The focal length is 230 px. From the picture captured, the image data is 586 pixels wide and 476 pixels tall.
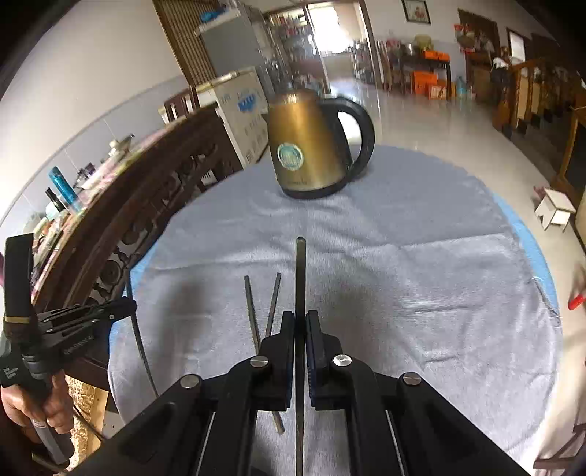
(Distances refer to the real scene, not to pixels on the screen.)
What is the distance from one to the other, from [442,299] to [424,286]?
3.2 centimetres

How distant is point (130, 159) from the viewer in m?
0.456

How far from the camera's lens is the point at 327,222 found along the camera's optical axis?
385 millimetres

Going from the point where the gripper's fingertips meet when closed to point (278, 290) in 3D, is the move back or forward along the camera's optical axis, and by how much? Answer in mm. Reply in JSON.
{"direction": "forward", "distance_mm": 197}

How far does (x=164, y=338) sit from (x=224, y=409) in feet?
1.142

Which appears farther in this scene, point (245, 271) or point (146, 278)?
point (146, 278)

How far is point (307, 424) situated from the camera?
0.204 m

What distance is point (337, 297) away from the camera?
0.296 m

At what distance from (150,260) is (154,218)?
131 mm

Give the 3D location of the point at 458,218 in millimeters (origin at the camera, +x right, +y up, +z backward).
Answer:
(285, 71, -318)

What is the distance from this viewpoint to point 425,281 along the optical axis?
27.2 centimetres

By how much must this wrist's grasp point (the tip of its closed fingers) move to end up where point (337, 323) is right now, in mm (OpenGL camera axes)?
(50, -46, -145)

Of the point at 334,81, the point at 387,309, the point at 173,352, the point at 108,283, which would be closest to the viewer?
the point at 387,309

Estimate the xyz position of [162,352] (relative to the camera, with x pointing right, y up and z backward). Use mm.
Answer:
(-224, -157, -304)

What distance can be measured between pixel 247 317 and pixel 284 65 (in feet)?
12.295

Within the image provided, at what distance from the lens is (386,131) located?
6.051 feet

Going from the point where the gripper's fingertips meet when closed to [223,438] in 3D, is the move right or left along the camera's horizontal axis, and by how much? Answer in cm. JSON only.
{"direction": "left", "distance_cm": 2.1}

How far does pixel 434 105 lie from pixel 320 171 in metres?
3.414

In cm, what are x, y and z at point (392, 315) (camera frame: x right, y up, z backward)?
(12.1, -7.2, -26.0)

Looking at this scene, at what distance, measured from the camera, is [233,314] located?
319 millimetres

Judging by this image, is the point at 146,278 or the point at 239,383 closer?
the point at 239,383

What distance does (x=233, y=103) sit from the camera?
142.4cm

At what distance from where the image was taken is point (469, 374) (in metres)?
0.182

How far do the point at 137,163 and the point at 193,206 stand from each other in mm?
203

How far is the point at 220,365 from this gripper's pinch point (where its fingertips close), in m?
0.211

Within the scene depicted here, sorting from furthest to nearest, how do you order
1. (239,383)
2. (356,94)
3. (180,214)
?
(356,94) > (180,214) > (239,383)
